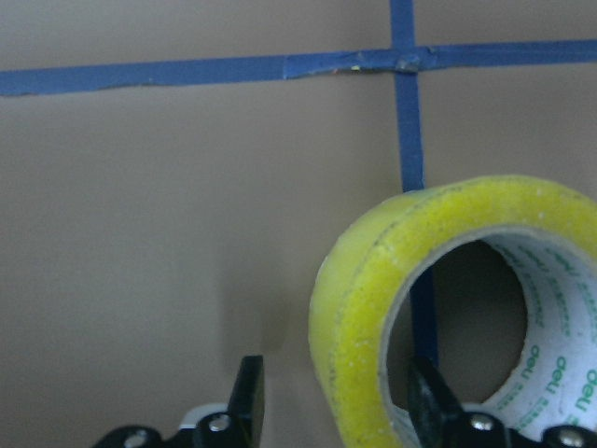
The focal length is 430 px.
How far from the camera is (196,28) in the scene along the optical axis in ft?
0.555

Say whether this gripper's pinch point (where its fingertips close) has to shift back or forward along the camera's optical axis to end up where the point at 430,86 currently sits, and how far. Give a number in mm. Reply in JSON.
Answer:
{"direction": "forward", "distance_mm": 20}

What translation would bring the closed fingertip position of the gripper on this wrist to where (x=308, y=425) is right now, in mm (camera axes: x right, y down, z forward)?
(-9, 23, 14)

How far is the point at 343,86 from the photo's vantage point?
0.176 meters

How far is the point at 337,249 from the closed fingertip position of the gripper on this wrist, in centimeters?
4.9

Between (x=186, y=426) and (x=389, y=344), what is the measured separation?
0.094m

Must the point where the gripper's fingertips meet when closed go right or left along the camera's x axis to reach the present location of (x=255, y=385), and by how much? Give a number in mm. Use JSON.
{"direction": "left", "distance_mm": 27}

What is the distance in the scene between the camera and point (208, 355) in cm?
17.0

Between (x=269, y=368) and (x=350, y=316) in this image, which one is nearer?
(x=350, y=316)

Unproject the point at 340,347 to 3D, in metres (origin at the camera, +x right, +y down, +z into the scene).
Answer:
(0.011, 0.035, 0.125)

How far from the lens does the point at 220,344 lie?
171mm

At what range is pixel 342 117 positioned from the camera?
17.6 cm

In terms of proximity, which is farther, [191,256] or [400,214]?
[191,256]

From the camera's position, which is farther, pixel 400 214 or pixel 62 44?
pixel 62 44

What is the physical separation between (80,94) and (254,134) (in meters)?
0.067

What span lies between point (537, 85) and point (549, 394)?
126 mm

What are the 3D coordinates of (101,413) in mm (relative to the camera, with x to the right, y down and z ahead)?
(-77, 72, 166)

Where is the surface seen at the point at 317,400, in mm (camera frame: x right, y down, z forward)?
(7, 71, 175)

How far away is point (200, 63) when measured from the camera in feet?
0.556

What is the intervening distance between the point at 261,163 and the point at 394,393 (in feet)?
0.356

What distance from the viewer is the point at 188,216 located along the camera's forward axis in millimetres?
169

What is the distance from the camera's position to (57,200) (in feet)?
0.537

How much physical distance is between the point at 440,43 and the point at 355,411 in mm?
147

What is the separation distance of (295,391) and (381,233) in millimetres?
82

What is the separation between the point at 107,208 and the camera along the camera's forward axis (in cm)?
16.6
